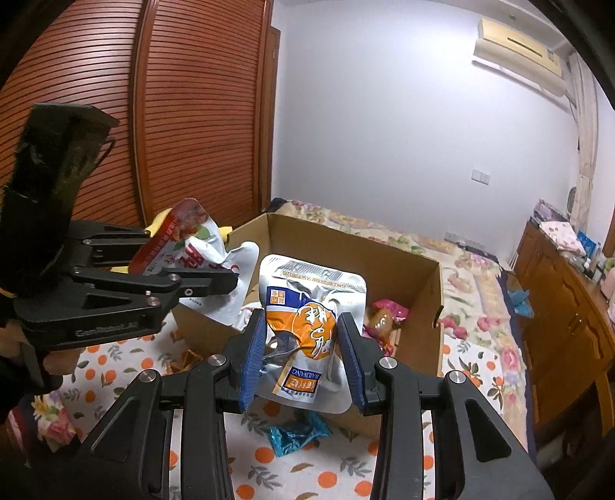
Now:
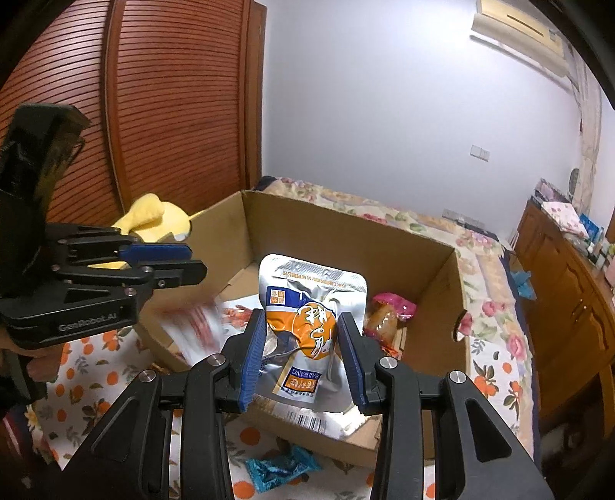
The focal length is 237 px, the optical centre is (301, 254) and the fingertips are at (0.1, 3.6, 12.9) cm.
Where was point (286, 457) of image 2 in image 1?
[302, 424]
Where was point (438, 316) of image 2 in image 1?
[424, 314]
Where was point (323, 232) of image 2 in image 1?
[333, 249]
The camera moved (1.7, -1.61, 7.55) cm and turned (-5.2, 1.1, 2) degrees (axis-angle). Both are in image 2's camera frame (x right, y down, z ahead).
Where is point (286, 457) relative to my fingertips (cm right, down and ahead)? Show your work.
Same point in image 1: (302, 424)
Lens distortion: too large to triangulate
Depth by eye ≈ 15.7 cm
Right of the camera ≈ -1.4 cm
Down from the camera ≈ 18.5 cm
Offset = (right, down, depth) − fingertips = (-1.4, 18.5, 15.7) − (0.1, 3.6, 12.9) = (-1.5, 14.9, 2.8) cm
Between the fingers? no
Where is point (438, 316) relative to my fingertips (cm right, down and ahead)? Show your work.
Same point in image 1: (424, 314)
Lens distortion: large, but it mostly cancels out here
Corrected for the turn = (424, 314) rotated by (5.2, -1.1, -2) degrees = (418, 287)
Disparity in y = 287 − 316 = -29 px
Pixels from centre = 287 − 254 = 33 px
Depth = (focal length × move down − pixels from centre × move ahead) ÷ disparity = (237 × (-1.61) − 33 × 7.55) ÷ (-29) = (-381.57 − 249.15) ÷ (-29) = -630.72 ÷ (-29) = 21.7 cm
Right of the camera ≈ 14.7 cm
Down from the camera ≈ 6.6 cm
Offset = (right, down, depth) − fingertips = (14.7, 6.6, 21.7) − (0.1, 3.6, 12.9) = (14.6, 3.0, 8.8) cm
Between the fingers? no
